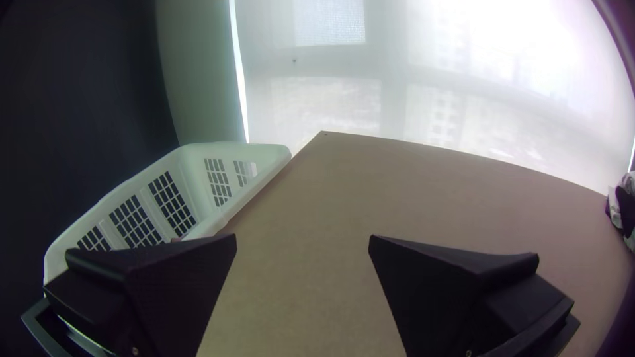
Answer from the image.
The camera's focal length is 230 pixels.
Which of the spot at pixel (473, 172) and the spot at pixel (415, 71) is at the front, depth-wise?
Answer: spot at pixel (473, 172)
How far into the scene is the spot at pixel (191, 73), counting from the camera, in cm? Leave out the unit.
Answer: 83.3
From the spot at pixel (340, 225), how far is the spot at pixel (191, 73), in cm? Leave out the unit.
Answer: 92.9
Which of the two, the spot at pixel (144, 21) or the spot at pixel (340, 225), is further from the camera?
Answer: spot at pixel (144, 21)
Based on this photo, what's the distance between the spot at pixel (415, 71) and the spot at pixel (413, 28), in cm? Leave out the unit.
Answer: 13.3
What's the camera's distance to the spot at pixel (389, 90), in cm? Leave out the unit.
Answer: 60.6
